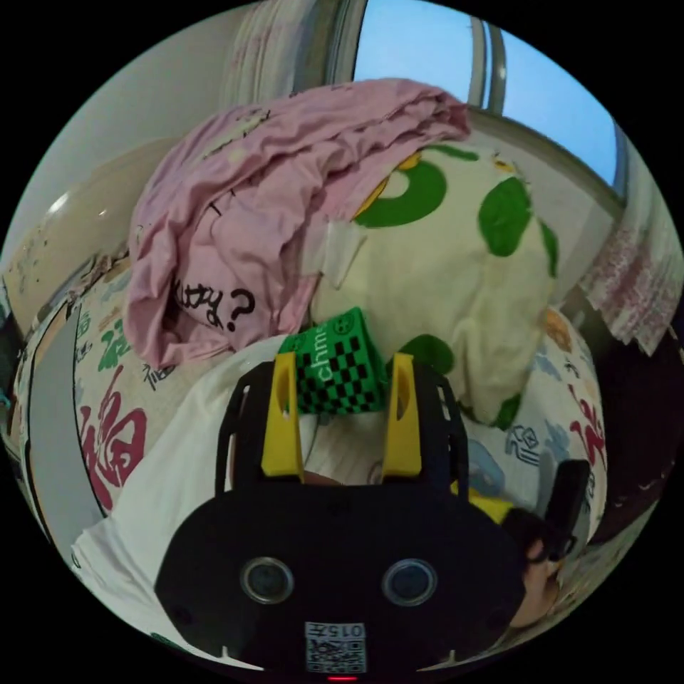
Measured from the camera, the point at column 290, row 182 is 21.3 cm away.
By my estimate, the point at column 392, row 234 is 20.1 cm from the camera.
The point at column 490, row 445 appears at a camera distance of 24.7 cm.
The depth of the point at column 258, row 189 is 21.1 cm.
The point at column 258, row 189 and the point at column 290, row 182 are 4.6 cm apart.
The direct distance between the point at column 281, row 317 and the point at column 392, row 234 works out to 18.6 cm.
